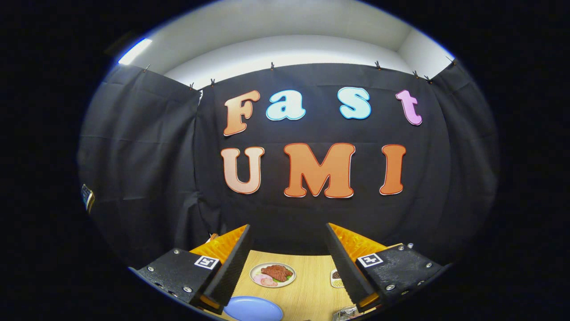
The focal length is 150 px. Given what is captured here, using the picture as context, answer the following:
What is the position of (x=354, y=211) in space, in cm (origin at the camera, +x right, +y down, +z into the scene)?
(33.4, 26.2, 65.8)

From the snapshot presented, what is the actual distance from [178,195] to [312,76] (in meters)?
1.211

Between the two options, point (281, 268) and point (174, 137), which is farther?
point (174, 137)

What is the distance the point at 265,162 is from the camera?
765 millimetres

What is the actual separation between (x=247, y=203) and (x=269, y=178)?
0.756 feet

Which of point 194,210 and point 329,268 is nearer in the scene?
point 329,268

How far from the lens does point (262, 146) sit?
772 mm

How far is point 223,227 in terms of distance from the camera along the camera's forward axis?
916mm

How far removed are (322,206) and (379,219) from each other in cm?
34.1

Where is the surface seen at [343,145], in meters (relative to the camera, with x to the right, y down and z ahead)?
(0.264, -0.115, 0.667)

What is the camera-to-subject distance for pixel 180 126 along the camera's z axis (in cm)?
78.3

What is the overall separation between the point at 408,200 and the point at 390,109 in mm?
583

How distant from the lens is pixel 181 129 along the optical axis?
787mm

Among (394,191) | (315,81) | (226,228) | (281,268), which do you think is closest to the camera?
(281,268)

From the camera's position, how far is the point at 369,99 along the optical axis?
24.95 inches

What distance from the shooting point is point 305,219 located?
28.11 inches

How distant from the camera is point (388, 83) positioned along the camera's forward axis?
59.1 cm

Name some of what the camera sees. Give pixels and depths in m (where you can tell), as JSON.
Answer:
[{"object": "bright ceiling light strip", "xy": [135, 51]}, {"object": "small tray", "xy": [336, 278]}, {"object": "blue plate", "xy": [253, 309]}, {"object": "dark cloth wall", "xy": [146, 169]}, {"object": "matching square marker", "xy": [370, 260], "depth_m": 0.060}, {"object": "square black-and-white marker", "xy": [206, 262], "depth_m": 0.059}]
